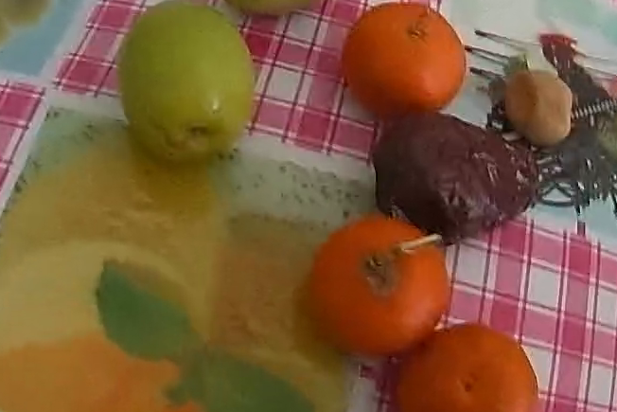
If the green round fruit at (185, 69) and the orange at (465, 390) traded places in a tray, with the orange at (465, 390) moving to where the green round fruit at (185, 69) is, which way in the image would the orange at (465, 390) move, right or left? Answer: Left.
A caption banner slides in from one edge of the photo. From which edge, top or bottom, must it come to cover the green round fruit at (185, 69) before the orange at (465, 390)? Answer: Top.
